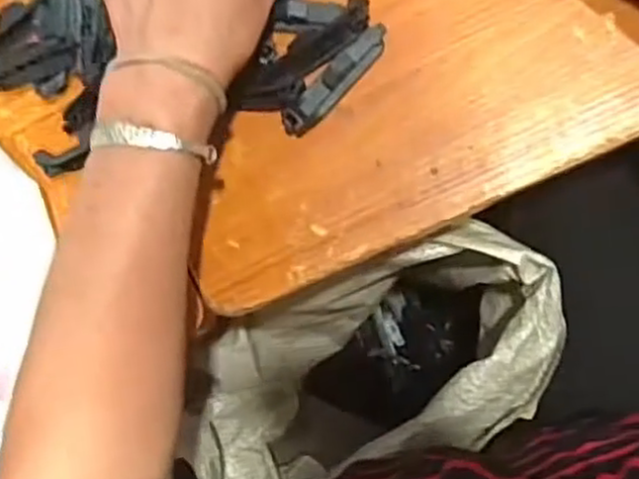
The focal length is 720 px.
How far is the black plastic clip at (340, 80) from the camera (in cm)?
41.0
